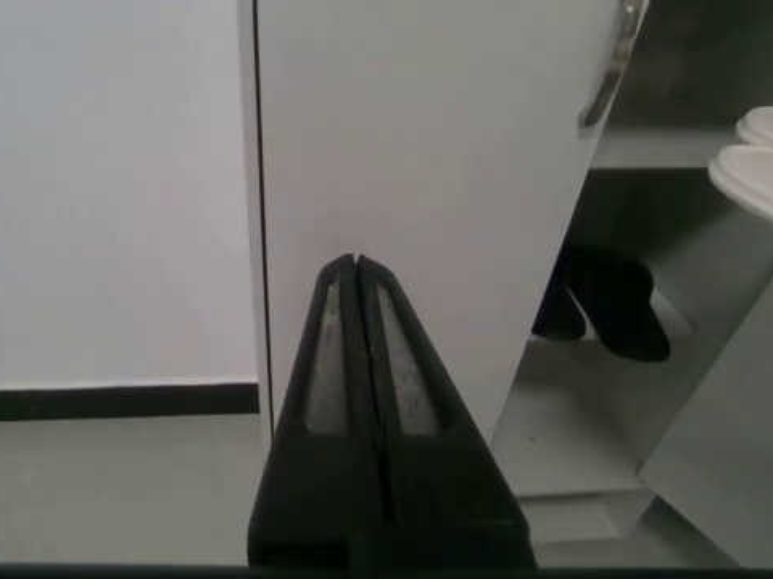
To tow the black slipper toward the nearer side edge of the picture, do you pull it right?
Yes.
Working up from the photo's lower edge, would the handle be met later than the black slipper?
Yes.
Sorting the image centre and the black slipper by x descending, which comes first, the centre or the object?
The object.
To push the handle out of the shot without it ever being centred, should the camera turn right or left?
Left.
